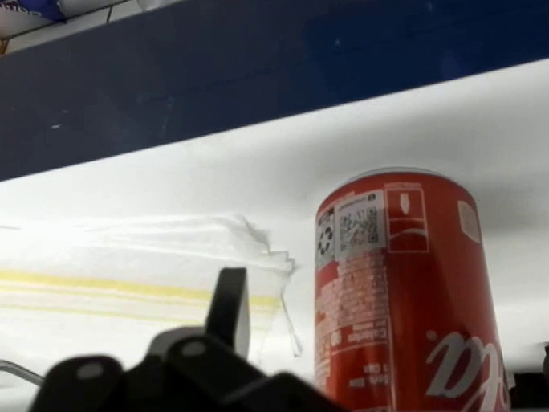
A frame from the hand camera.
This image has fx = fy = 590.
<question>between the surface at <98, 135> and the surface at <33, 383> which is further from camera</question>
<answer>The surface at <33, 383></answer>
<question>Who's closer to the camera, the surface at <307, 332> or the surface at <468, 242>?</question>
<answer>The surface at <468, 242></answer>
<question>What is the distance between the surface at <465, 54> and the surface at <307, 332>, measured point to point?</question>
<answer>16.8 centimeters</answer>
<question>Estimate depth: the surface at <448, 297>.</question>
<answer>16.7 centimeters</answer>
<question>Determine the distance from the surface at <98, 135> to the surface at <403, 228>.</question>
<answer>10.5 centimeters</answer>
